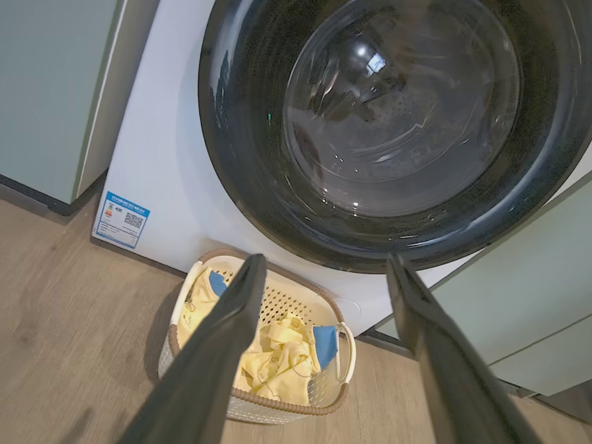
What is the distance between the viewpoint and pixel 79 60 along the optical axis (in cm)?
38.2

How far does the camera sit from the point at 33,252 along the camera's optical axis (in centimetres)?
55.5

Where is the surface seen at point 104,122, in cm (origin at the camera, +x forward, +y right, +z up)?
(44.8, -26.3, 13.7)

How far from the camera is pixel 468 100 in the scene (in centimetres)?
37.9

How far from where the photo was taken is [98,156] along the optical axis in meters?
0.492

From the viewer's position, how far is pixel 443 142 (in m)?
0.419

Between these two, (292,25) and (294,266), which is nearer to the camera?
(292,25)

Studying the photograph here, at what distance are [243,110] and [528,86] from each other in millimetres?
348

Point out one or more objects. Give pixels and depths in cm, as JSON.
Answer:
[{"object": "basket", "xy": [328, 395], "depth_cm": 50.9}, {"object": "door", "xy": [404, 123], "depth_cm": 41.4}]

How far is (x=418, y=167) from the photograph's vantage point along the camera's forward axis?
448mm

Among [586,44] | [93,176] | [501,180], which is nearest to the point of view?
[586,44]

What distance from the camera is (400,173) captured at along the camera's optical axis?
1.504ft

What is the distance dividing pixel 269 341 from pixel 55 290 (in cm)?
37.1

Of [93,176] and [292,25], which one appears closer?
[292,25]

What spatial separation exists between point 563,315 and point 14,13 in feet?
3.633

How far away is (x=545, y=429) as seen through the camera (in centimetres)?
102.9

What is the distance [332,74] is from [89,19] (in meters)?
0.281

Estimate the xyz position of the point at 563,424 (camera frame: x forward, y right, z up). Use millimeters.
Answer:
(1118, 1077, -826)
